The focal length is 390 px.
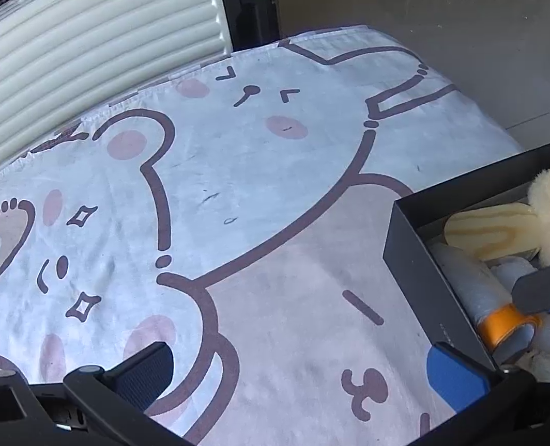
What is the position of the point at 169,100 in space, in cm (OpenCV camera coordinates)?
(-12.4, -14.4, 42.8)

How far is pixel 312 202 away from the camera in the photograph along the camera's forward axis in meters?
0.321

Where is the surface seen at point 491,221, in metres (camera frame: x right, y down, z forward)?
(0.160, -0.004, 0.255)

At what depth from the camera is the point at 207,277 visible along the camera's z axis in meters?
0.296

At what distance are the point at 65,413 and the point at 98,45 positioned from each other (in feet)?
1.399

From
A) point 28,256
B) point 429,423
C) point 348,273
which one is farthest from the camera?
point 28,256

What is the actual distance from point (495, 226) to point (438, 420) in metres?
0.145

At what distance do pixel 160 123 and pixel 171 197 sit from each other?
113mm

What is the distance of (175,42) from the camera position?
0.430 m

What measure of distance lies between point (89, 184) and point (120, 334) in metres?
0.181

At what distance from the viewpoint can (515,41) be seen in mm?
762

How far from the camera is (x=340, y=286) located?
275 millimetres

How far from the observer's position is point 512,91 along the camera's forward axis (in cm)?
64.4

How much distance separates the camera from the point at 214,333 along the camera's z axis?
0.269 metres

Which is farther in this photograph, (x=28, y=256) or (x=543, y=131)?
(x=543, y=131)

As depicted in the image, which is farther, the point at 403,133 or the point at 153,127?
the point at 153,127

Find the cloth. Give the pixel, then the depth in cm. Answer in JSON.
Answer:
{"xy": [197, 189], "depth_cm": 34.9}

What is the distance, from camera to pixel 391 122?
0.365 meters
